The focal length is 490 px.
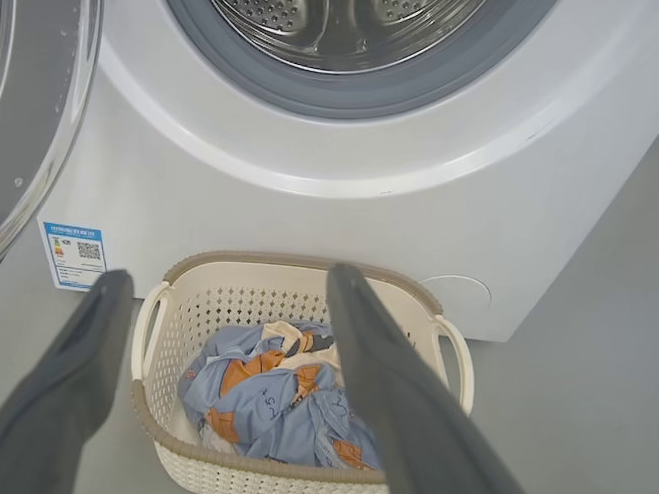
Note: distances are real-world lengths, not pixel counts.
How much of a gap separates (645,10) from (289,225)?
33.4cm

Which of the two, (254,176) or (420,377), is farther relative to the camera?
(254,176)

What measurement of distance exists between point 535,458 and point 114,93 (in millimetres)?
559

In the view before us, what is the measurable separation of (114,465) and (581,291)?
26.09 inches

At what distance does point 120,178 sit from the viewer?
1.483 feet

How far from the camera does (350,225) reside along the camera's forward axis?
50.9 cm

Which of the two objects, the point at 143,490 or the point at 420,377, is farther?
the point at 143,490

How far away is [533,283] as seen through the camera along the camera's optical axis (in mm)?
581

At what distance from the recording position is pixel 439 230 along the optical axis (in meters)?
0.518

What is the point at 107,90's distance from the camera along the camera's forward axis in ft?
1.257

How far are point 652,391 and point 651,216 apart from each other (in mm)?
412

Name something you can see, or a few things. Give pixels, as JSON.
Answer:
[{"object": "washing machine door", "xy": [32, 97]}]

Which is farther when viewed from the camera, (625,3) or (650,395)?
(650,395)

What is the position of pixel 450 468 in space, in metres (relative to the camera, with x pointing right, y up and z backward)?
(0.016, -0.030, -0.074)

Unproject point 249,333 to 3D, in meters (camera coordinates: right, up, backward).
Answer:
(-0.090, -0.095, -0.548)

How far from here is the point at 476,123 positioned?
1.477 feet

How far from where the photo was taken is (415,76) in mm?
420

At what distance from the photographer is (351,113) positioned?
44.0 centimetres
